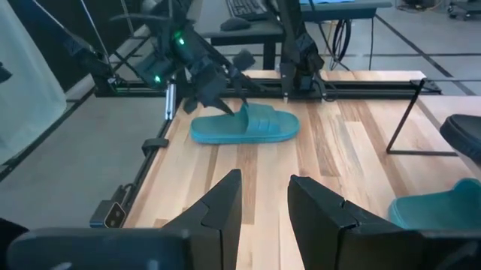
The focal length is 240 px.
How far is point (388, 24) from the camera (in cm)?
362.6
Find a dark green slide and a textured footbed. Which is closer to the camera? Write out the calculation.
Dark green slide: at (259, 124), depth ≈ 54.8 cm
Textured footbed: at (464, 143), depth ≈ 30.4 cm
Depths: 30.4 < 54.8
Closer to the camera: textured footbed
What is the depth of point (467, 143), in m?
0.301
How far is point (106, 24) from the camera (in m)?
2.988
